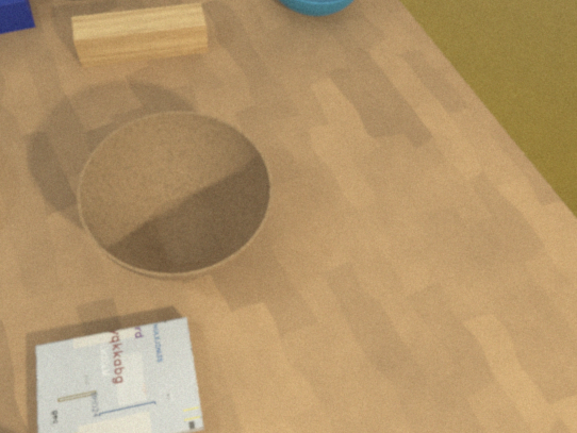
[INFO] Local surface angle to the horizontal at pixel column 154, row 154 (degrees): 60
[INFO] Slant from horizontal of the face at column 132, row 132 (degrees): 78
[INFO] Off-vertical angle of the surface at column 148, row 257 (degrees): 39
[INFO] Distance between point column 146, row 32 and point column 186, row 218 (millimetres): 154
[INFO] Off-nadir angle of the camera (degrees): 29
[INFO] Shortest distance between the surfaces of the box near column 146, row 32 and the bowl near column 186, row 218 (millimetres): 106
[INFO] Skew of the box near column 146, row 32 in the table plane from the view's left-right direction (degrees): 14
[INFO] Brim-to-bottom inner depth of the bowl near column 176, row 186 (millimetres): 54
